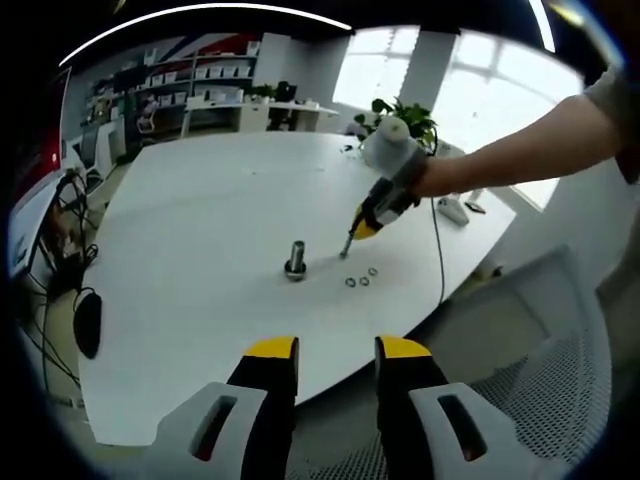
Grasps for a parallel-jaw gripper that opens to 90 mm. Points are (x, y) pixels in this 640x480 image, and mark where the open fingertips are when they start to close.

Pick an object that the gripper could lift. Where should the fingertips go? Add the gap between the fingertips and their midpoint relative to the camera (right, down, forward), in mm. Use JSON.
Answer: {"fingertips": [[285, 259], [308, 259]], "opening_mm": 36, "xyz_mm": [-56, 23, 327]}

